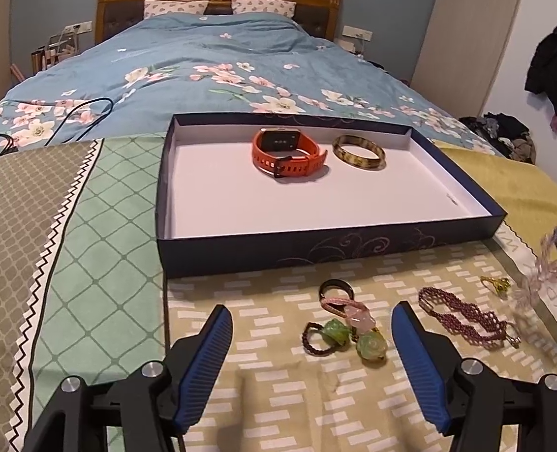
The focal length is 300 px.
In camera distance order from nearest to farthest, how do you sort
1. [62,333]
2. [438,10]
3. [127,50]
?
[62,333] < [127,50] < [438,10]

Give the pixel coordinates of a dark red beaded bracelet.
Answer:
(466, 319)

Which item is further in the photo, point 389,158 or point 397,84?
point 397,84

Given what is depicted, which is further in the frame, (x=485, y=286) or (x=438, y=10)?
(x=438, y=10)

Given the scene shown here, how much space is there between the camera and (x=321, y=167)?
0.294 meters

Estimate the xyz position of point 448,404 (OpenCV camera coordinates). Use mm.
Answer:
(41, 45, 57)

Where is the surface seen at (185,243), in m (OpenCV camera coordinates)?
(-0.051, 0.009, 0.159)

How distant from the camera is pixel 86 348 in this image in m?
0.129

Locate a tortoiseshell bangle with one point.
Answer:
(358, 152)

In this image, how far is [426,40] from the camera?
206.4 cm

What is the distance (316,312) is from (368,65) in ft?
4.895

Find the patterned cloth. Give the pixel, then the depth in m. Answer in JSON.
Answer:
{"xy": [298, 430], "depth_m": 0.117}

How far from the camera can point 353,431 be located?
0.385 feet

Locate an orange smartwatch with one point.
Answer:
[289,153]

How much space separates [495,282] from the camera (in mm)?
202

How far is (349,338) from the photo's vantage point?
6.20 inches

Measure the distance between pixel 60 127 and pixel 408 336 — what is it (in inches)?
29.74

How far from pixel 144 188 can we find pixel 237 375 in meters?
0.173

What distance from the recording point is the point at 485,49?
1.492m

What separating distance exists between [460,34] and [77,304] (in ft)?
8.642

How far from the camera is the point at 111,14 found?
152.1 centimetres
